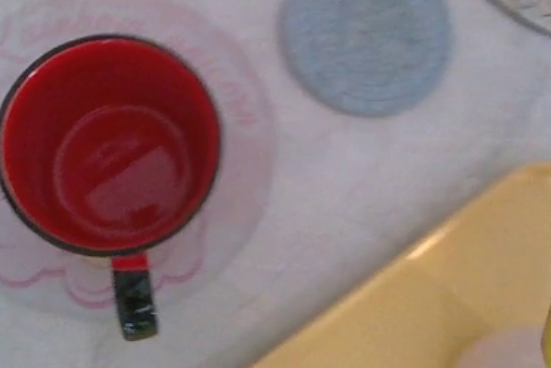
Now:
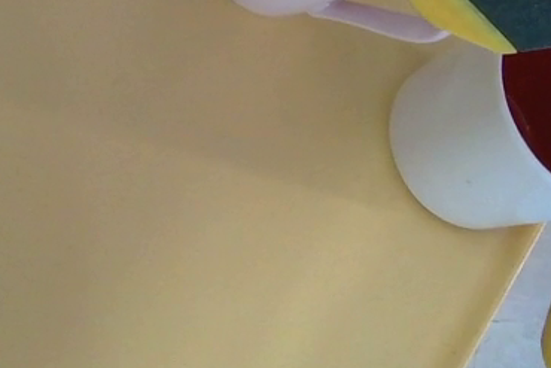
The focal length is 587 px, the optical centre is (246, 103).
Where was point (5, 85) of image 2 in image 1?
out of view
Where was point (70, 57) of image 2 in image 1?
out of view
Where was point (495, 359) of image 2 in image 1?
out of view
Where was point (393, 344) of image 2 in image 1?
out of view
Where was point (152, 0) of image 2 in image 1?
out of view
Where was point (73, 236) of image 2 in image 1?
out of view
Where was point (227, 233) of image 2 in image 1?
out of view
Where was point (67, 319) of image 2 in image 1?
out of view
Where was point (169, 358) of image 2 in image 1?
out of view
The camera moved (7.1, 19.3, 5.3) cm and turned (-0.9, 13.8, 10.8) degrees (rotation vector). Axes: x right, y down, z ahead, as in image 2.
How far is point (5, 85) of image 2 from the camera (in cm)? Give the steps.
Same point in image 1: out of view, so can't triangulate
Depth ≈ 22.9 cm
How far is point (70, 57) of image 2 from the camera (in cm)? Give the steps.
Same point in image 1: out of view, so can't triangulate
Depth ≈ 24.1 cm
